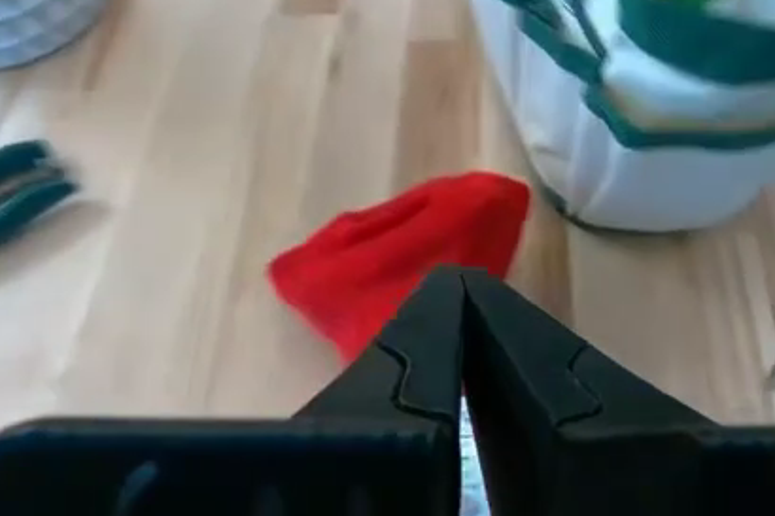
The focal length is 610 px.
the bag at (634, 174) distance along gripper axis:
120 millimeters.
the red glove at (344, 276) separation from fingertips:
139 millimeters.
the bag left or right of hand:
Right.
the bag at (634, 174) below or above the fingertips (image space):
Above.
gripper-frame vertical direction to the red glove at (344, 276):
Down.
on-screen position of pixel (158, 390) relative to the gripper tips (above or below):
Below.
